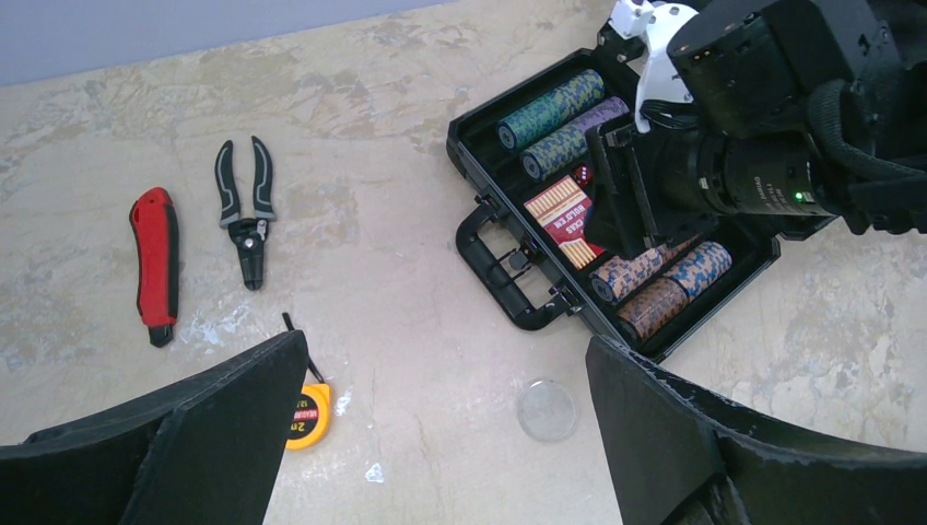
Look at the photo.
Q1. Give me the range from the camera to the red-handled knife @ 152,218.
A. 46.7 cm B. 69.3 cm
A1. A.

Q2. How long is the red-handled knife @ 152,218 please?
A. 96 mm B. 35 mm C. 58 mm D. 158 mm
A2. D.

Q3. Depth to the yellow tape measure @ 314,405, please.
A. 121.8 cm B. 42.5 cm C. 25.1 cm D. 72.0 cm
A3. B.

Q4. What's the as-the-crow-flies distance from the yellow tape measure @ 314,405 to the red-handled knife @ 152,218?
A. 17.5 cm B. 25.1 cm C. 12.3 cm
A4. B.

